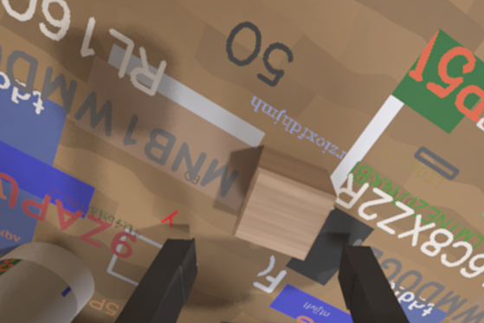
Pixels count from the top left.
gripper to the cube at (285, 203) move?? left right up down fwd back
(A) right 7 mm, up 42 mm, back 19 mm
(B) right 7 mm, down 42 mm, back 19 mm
A
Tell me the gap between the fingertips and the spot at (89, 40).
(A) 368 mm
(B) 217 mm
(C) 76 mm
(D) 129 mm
D
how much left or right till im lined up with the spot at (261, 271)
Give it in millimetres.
Left 5 mm.
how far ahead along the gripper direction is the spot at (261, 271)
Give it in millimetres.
14 mm.
